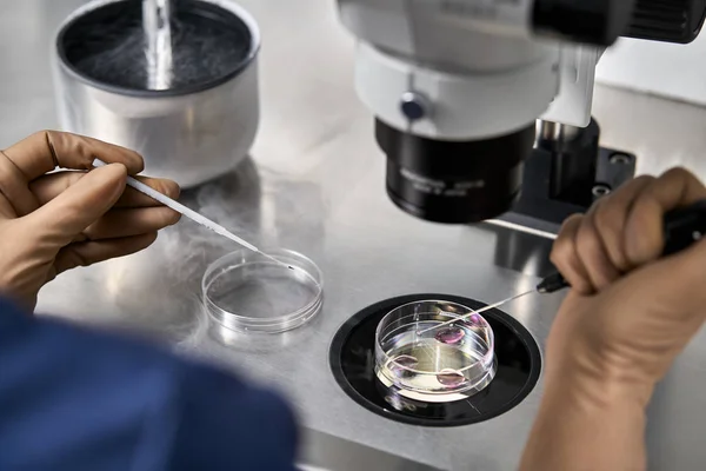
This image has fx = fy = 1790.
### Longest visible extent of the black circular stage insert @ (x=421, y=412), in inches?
Probably 3.8 in.

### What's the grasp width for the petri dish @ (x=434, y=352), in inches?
It's about 2.3 in across.

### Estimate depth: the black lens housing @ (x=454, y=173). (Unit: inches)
It's roughly 27.8 in from the lens.

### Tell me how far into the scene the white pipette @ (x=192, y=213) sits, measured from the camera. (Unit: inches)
Roughly 34.3 in from the viewpoint.

